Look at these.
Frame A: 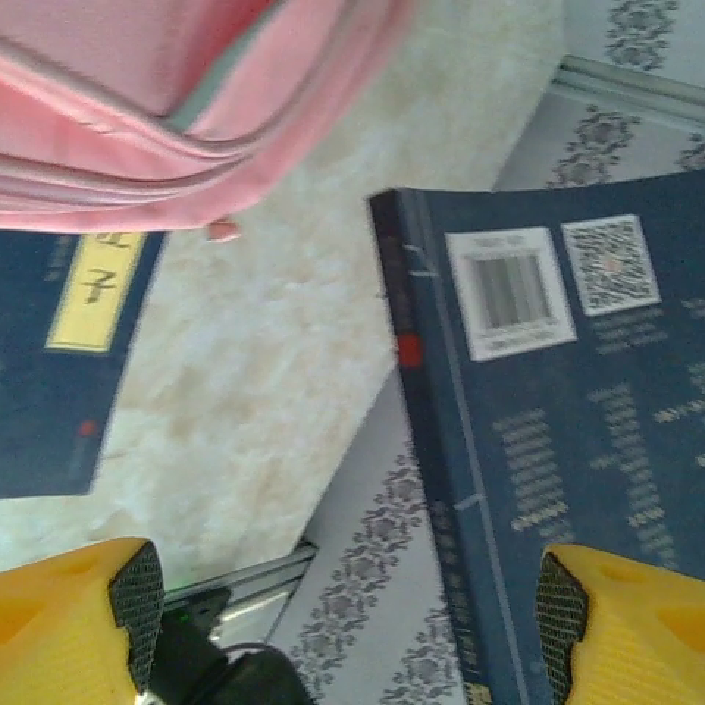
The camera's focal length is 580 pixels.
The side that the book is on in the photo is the left.
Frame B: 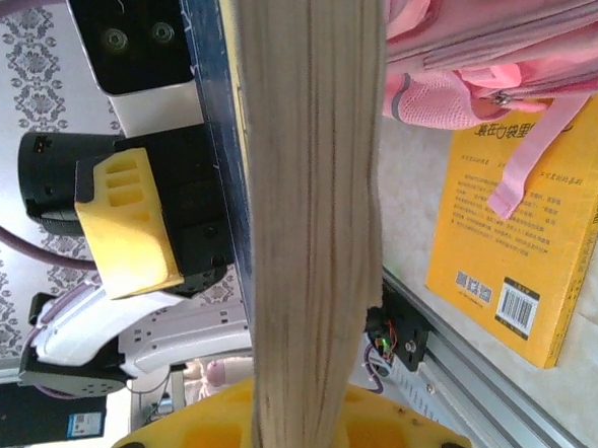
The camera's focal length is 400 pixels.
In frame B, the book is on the right.
